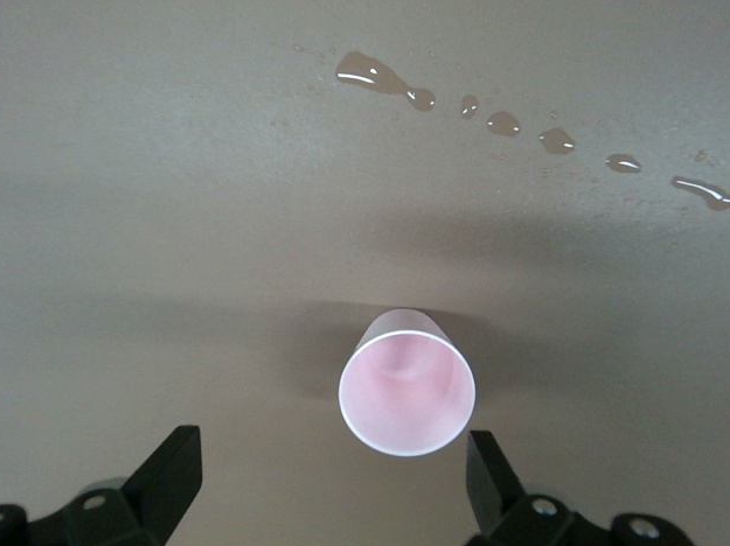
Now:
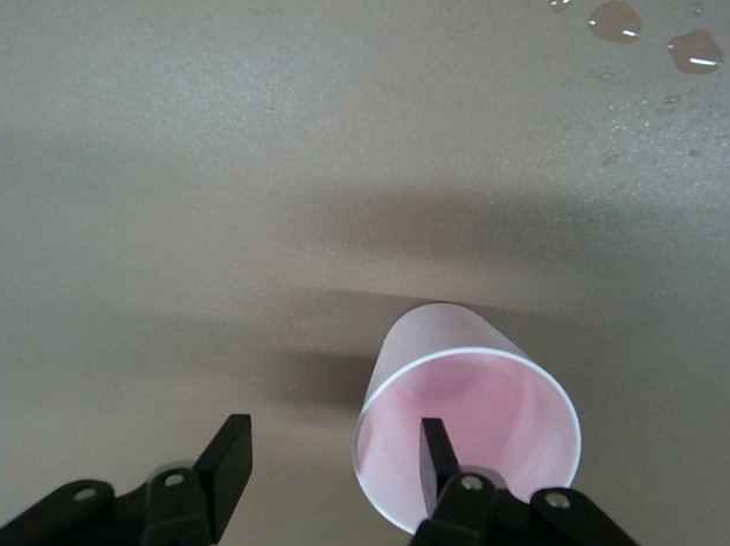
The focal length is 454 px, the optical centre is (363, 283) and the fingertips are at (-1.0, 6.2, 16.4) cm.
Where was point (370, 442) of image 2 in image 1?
[351, 390]
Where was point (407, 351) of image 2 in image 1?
[372, 337]
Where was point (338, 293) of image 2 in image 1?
[332, 304]
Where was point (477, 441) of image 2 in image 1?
[415, 403]
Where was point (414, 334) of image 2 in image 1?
[379, 327]
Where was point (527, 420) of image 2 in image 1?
[443, 387]
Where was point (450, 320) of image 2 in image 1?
[405, 318]
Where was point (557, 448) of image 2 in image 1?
[458, 409]
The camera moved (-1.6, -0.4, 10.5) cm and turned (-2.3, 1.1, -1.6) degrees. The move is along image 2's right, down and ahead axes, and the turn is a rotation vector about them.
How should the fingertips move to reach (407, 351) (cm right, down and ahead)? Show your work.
In image 1: (372, 337)
Lens distortion: small
Without the rotation = (372, 337) rotated by (2.3, -1.1, 1.6) degrees = (362, 319)
Disparity in x = 362 - 407 = -45 px
Pixels from centre = 362 - 363 = -1 px
Depth = (focal length * move right - pixels from centre * move ahead) / disparity = (454 * (-1.6) - (-1) * 10.5) / (-45) = (-726.4 - (-10.5)) / (-45) = -715.9 / (-45) = 15.9 cm
Right of the camera = (x - centre x) * depth / focal length = (407 - 363) * 15.9 / 454 = 1.5 cm
Down from the camera = (y - centre y) * depth / focal length = (351 - 283) * 15.9 / 454 = 2.4 cm
Offset = (right, down, depth) - fingertips = (1.5, 2.4, 15.9) - (-1.0, 6.2, 16.4) = (2.5, -3.8, -0.5) cm
If I closed now, would that point be between the fingertips? no
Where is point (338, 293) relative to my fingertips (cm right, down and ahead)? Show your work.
In image 1: (332, 304)
Lens distortion: small, but the shift is too small to rely on once the turn is undone
Depth by eye: about 22.8 cm
Right of the camera = (x - centre x) * depth / focal length = (338 - 363) * 22.8 / 454 = -1.3 cm
Down from the camera = (y - centre y) * depth / focal length = (293 - 283) * 22.8 / 454 = 0.5 cm
Offset = (right, down, depth) - fingertips = (-1.3, 0.5, 22.8) - (-1.0, 6.2, 16.4) = (-0.3, -5.7, 6.4) cm
If I closed now, would that point be between the fingertips? no
